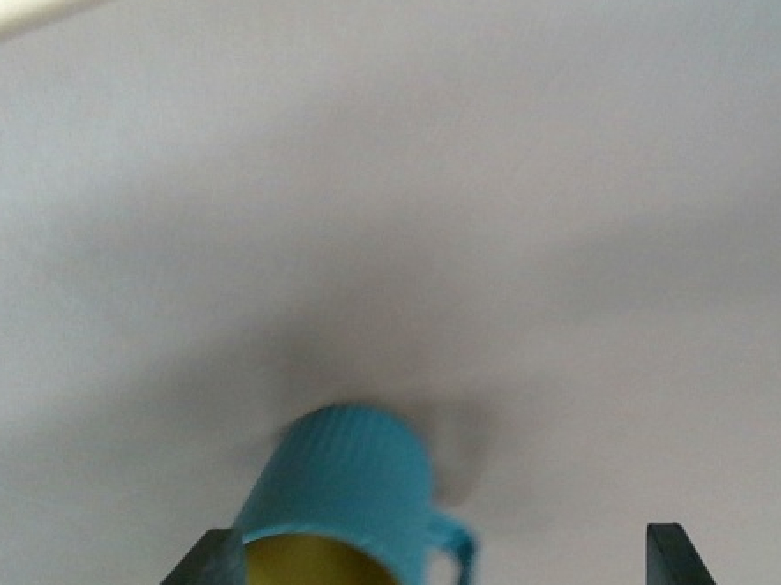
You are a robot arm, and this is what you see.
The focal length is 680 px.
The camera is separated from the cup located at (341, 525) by 9 inches.
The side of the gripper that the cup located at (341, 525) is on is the left.
